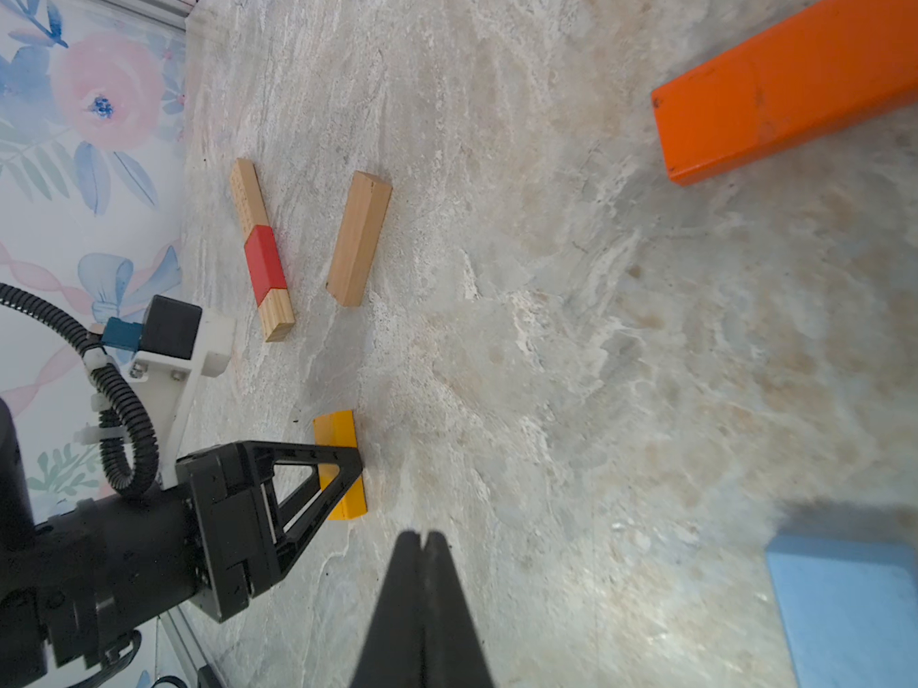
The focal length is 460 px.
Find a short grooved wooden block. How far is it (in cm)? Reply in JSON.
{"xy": [371, 192], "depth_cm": 27.2}
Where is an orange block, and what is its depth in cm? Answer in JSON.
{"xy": [853, 59], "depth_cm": 11.7}
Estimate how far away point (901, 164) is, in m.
0.120
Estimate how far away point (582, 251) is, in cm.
18.6
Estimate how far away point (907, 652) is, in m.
0.107
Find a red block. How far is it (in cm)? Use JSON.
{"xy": [262, 252], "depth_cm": 37.9}
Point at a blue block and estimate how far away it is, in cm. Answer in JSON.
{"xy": [848, 590], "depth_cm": 11.5}
